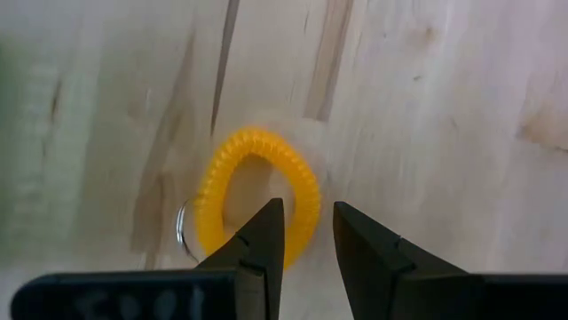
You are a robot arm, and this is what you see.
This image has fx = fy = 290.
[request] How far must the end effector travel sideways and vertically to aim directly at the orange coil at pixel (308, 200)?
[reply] left: 0.1 cm / up: 0.2 cm
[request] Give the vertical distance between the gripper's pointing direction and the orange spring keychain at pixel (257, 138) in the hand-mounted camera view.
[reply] up: 2.6 cm
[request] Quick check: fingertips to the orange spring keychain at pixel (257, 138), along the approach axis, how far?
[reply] 1.1 cm
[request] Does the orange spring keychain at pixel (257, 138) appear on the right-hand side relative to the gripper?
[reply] nope
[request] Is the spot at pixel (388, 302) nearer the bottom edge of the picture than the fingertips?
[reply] yep
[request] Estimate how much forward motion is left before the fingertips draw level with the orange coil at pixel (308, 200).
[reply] 0.6 cm
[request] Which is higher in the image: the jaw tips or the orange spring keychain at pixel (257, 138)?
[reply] the orange spring keychain at pixel (257, 138)
